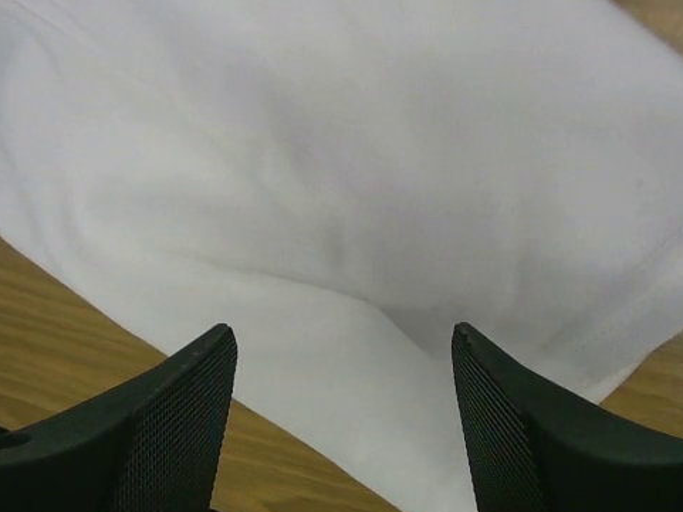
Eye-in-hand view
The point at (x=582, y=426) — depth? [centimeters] roughly 7.9 centimeters
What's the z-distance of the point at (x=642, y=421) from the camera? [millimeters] roughly 184 millimeters
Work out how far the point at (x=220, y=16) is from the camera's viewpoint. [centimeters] roughly 19.5 centimeters
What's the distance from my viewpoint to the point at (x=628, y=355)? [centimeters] roughly 17.9 centimeters
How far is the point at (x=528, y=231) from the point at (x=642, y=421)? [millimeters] roughly 77 millimeters
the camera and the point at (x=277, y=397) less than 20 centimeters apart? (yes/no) no
